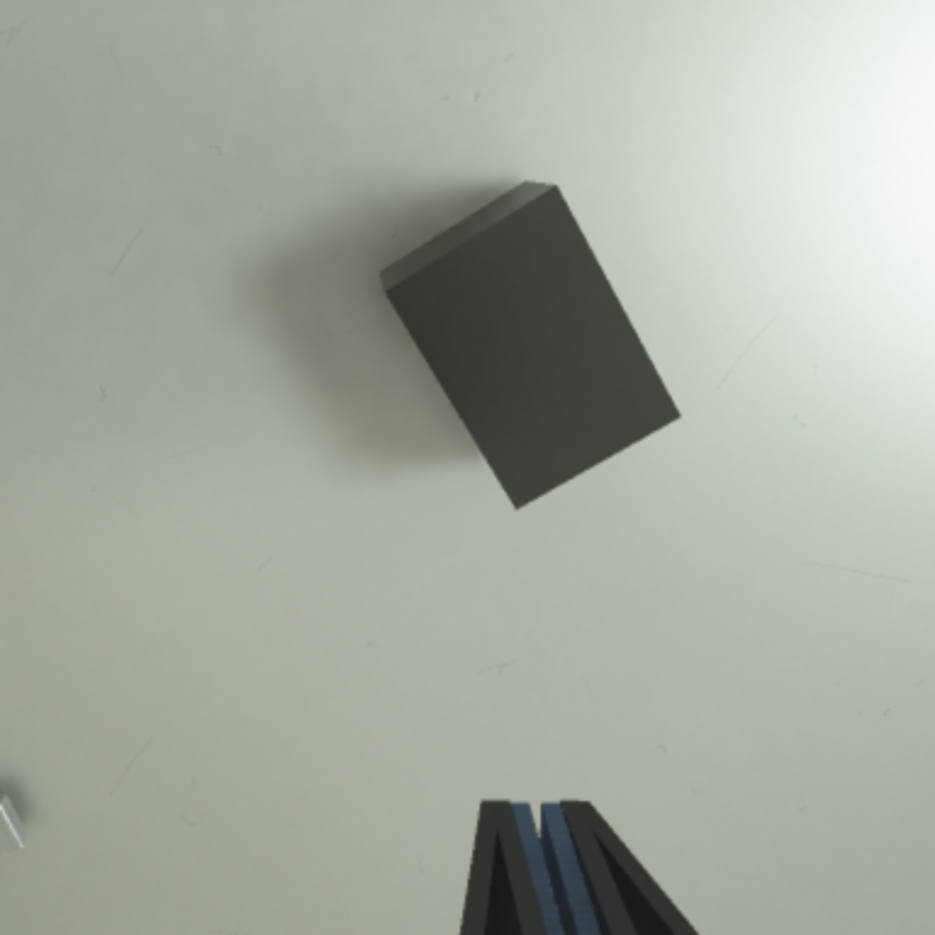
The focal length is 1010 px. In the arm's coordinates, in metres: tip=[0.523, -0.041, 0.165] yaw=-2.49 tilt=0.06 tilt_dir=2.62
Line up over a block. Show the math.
Block: at (529, 342)
Spot straight below the gripper: (440, 498)
Error right in the image ≈ 0.011 m
Error up in the image ≈ 0.038 m
Image right, in the arm's axes = (cos(yaw), sin(yaw)) = (cos(-2.49), sin(-2.49)) = (-0.795, -0.606)
Image up, in the arm's axes = (-sin(yaw), cos(yaw)) = (0.606, -0.795)
Move = error right * image right + error up * image up = 0.011 * (-0.795, -0.606) + 0.038 * (0.606, -0.795) = (0.014, -0.037) m
New position = tip + move = (0.523, -0.041) + (0.014, -0.037) = (0.537, -0.078) m
Length of the move = sqrt(0.014^2 + (-0.037)^2) = 0.040 m
Already lined up (within 0.02 m)? 0.040 >= 0.02, so no
